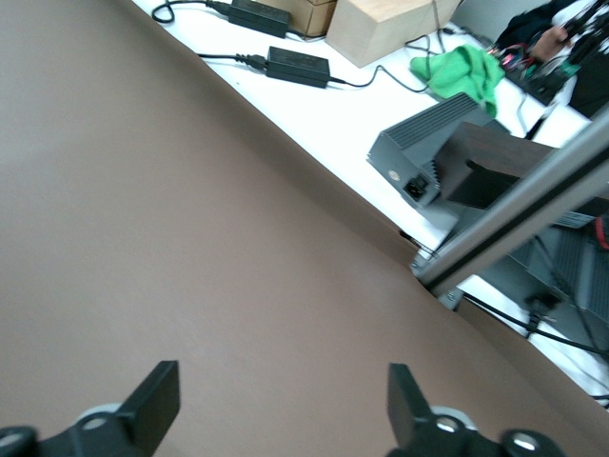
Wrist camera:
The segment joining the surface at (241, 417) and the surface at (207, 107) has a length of 40 cm.
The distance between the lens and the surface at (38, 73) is 47 cm.
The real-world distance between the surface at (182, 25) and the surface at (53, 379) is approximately 57 cm.
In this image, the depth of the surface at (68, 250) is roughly 36 cm.
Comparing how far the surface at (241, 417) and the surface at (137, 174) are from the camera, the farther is the surface at (137, 174).
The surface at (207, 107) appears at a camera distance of 51 cm.
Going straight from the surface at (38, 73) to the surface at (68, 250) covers 27 cm.
